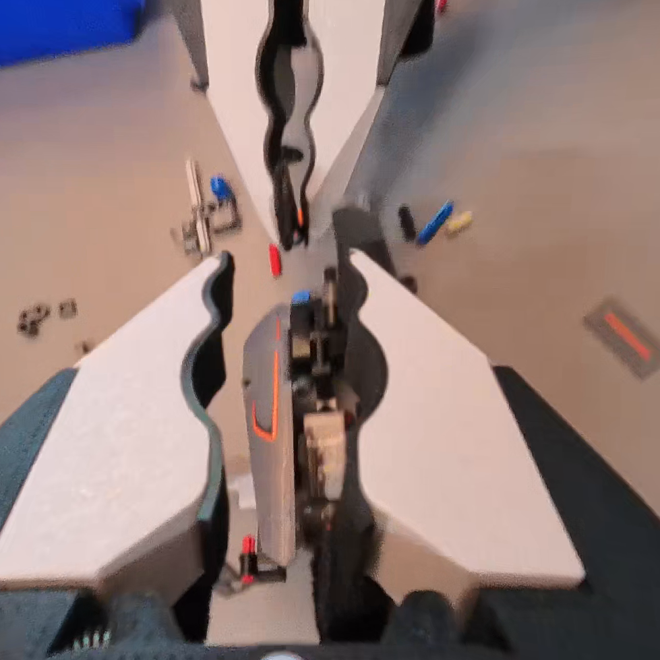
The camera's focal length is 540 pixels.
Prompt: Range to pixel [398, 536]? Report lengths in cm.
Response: The camera is 6.9 centimetres from pixel [398, 536].

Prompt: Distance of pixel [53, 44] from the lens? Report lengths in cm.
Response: Looks like 31.3 centimetres.

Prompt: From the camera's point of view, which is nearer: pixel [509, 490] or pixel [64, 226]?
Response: Pixel [509, 490] sits closer.

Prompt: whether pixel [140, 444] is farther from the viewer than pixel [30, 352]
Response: no

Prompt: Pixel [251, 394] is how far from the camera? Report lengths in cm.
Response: Looks like 20.5 centimetres.

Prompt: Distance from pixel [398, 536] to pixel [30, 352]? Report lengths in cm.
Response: I'd say 25.3 centimetres.

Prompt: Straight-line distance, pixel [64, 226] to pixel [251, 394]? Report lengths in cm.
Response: It's about 16.3 centimetres.

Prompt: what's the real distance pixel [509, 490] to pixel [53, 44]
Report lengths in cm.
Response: 36.4 centimetres

